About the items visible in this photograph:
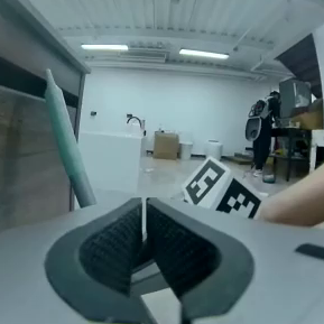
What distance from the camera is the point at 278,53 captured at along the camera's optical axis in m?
3.11

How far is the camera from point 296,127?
8.655 feet

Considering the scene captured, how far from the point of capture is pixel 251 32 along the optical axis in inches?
108.03

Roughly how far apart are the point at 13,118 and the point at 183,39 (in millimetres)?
3914

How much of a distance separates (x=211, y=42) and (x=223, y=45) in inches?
12.27

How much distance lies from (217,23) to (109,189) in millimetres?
3557

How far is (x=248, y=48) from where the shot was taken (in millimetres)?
3133

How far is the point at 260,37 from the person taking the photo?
114.50 inches

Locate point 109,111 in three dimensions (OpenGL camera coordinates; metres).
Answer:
(-1.527, 1.421, -4.578)

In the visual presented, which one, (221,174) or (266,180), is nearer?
(221,174)

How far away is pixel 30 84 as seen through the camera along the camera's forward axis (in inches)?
6.05

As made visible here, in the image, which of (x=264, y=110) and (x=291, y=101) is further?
(x=291, y=101)

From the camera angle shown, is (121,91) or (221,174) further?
(121,91)

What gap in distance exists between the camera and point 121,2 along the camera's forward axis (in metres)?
2.05

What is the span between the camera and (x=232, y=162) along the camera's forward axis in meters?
4.47

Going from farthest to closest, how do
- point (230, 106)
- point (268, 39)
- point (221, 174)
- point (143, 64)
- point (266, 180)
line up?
point (230, 106)
point (143, 64)
point (268, 39)
point (266, 180)
point (221, 174)

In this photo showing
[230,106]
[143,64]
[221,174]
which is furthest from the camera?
[230,106]

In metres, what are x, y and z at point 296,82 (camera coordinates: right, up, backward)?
(3.024, 1.519, -2.964)

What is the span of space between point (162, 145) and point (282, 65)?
3968mm

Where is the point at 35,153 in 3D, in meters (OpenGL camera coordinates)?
(-0.165, 0.002, -0.190)

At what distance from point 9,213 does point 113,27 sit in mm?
4096

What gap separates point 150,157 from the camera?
4.29 meters

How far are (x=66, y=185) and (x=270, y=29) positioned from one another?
4323 millimetres
